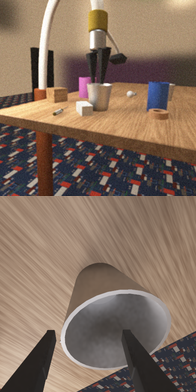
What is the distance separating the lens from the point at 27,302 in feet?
0.601

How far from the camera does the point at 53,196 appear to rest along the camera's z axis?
0.431ft

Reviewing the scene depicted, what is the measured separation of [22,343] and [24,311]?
0.064 metres

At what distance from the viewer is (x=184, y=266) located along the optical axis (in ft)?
0.634

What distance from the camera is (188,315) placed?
0.242 meters

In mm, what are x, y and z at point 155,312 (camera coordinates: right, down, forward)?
(48, 16, 125)

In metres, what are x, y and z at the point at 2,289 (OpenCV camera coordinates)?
(-0.115, -0.005, 0.169)

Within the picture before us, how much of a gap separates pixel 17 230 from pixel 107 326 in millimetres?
139

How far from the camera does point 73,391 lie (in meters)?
0.314

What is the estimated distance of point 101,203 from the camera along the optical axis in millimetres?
141

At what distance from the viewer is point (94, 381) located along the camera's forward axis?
306 millimetres

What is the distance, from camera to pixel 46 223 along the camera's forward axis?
0.141 metres

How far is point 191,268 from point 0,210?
225 millimetres

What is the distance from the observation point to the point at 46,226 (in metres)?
0.143

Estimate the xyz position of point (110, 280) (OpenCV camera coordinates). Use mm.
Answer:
(9, -10, 110)

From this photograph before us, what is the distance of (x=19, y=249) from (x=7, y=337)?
0.135 metres
